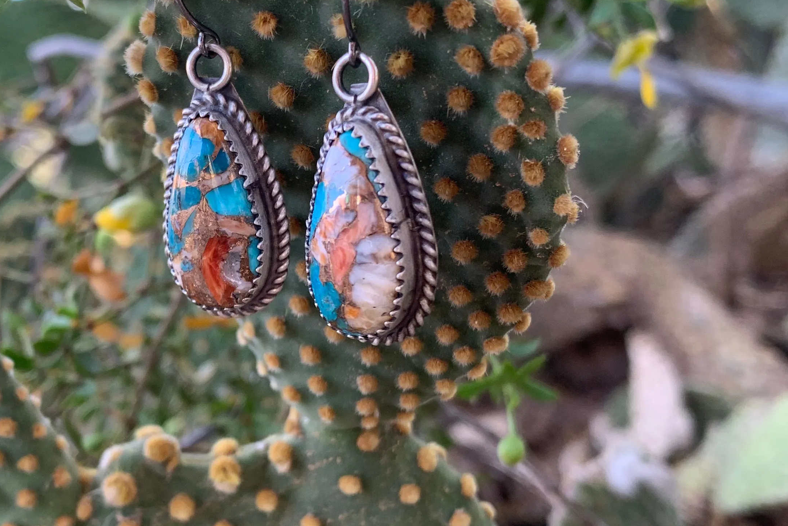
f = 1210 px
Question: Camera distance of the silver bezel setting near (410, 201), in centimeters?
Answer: The camera is 12.7 centimeters from the silver bezel setting near (410, 201).

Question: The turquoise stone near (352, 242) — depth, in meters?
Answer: 0.127 meters.

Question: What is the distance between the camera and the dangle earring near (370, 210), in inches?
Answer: That's 4.9 inches.

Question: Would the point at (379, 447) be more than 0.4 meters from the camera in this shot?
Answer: No

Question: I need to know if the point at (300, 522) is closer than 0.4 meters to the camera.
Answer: Yes

